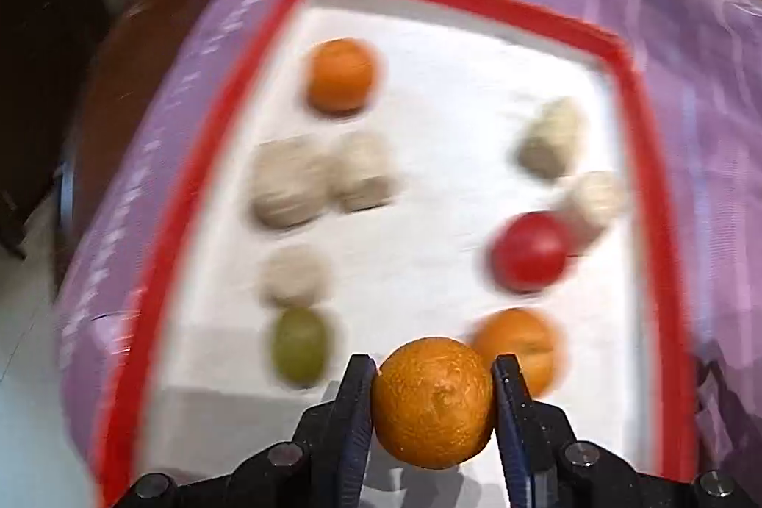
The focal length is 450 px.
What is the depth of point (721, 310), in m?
0.207
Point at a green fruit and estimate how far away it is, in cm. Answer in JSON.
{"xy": [298, 344], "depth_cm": 14.4}
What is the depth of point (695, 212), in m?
0.231
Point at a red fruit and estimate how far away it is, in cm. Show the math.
Pixel: (530, 252)
Endpoints: (504, 228), (557, 281)
Span in pixels = sqrt((557 - 504)^2 + (281 - 228)^2) = 75 px
Real span ≈ 3.0 cm
Distance = focal length * real span / span in pixels = 450 * 3.0 / 75 = 18.0 cm
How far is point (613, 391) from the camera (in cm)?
17.9
